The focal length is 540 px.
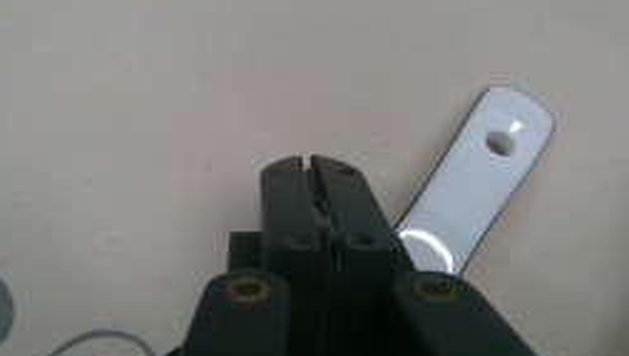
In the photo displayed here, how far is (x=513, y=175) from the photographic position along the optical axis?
128 millimetres

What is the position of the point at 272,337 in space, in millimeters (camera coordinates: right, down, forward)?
(-5, 18, 63)

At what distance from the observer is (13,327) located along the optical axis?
0.110 meters

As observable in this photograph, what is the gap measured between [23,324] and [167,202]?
40 millimetres

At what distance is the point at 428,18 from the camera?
14.3cm

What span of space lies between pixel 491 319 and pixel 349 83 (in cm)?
8.0

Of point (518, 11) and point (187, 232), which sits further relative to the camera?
point (518, 11)

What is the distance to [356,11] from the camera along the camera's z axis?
143mm

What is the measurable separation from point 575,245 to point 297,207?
0.069m

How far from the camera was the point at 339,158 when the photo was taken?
12.8 cm

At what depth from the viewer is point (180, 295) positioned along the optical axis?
0.115 metres

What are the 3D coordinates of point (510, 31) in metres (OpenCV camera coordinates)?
(0.050, -0.037, 0.142)

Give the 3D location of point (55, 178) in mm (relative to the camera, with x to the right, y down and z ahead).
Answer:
(-62, 0, 123)

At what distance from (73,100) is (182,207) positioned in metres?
0.041

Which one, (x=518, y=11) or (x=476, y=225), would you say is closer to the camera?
(x=476, y=225)

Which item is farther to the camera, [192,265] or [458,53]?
[458,53]

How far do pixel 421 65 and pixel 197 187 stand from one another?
63mm

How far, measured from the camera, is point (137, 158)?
126mm

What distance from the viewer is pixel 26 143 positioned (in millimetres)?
126

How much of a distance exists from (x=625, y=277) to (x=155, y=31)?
12.4 centimetres

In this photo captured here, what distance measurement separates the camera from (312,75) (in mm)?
136
